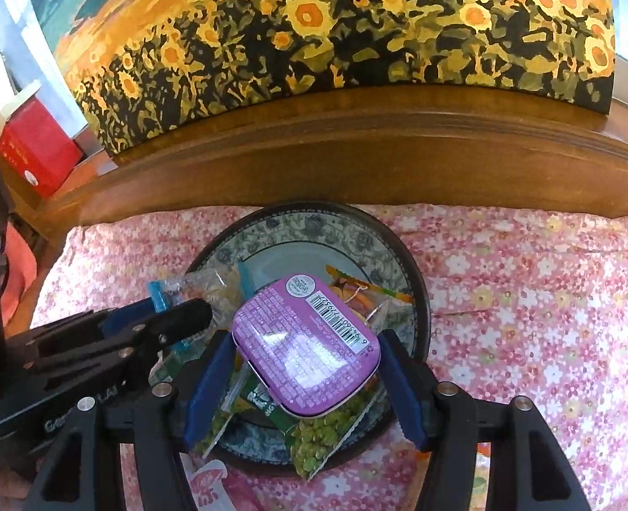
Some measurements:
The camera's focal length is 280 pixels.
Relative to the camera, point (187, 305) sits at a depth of 13.6 centimeters.
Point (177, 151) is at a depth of 19.0 centimeters.
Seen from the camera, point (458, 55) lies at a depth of 11.9 centimeters.
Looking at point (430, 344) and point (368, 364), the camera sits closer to point (368, 364).
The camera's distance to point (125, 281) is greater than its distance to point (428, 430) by 17.5 centimeters.
